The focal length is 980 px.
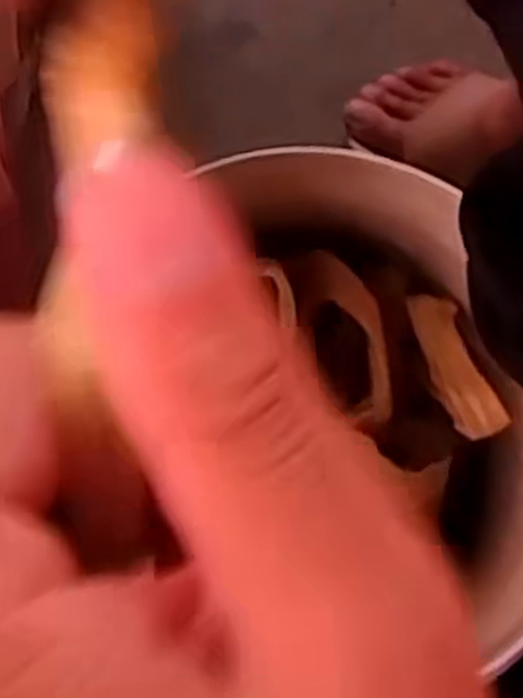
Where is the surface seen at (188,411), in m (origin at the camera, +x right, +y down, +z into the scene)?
(-0.008, 0.006, 0.106)

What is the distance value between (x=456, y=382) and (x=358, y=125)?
26.6cm

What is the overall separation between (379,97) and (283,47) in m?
0.094

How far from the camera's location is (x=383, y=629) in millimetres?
113

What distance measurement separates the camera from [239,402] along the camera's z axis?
0.350 ft

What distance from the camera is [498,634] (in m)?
0.474

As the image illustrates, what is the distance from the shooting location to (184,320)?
107 mm

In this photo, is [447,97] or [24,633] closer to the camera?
[24,633]

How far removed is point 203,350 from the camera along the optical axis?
0.107 m

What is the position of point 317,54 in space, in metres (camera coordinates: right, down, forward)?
(0.046, -0.235, 0.760)

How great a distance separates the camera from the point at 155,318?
0.352 ft

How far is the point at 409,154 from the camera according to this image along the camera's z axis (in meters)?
0.689

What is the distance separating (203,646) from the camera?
0.119 meters

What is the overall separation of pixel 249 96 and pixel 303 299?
0.246m

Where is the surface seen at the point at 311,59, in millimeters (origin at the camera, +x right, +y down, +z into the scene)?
(41, -230, 758)

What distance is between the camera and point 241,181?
19.21 inches

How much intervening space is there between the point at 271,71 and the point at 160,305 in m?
0.679

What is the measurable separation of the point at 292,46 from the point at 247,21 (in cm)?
4.4
